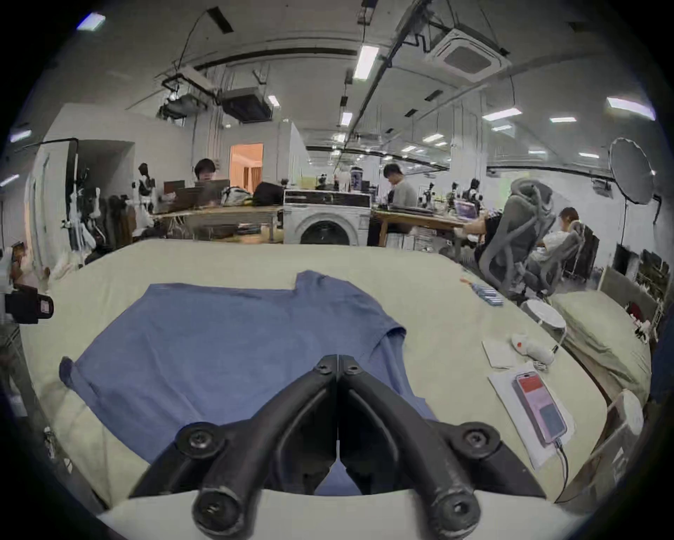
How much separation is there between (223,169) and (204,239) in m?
5.143

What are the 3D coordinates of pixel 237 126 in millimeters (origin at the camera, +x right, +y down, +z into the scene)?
(-3096, -4493, 4678)

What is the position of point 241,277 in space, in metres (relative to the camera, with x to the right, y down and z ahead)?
(-0.309, 0.025, 0.598)

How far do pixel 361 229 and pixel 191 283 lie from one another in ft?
3.570

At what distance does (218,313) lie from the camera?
397 mm

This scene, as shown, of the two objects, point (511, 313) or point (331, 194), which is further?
point (331, 194)

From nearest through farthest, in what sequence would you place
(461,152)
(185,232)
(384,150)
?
1. (185,232)
2. (461,152)
3. (384,150)

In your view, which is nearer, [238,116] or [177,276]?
[177,276]

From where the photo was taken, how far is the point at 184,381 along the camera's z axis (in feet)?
0.719

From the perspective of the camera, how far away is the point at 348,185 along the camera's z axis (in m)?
1.301

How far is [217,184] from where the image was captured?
135.9 centimetres

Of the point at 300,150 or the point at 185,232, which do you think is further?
the point at 300,150

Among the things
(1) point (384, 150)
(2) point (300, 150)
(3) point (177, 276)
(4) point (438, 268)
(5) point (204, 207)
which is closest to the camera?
(3) point (177, 276)

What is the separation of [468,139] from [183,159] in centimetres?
862.4

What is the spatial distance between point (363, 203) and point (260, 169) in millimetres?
5629

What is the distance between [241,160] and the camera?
5.285 meters

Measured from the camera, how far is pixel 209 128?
403.6 centimetres

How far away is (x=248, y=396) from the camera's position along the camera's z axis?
0.757 feet

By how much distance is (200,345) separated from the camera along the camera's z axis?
0.991ft

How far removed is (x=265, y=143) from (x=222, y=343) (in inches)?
256.10

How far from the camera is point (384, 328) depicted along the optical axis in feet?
1.217

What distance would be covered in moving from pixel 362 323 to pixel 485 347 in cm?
28.6

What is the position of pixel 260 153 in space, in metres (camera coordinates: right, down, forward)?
(-2.407, -3.713, 5.346)
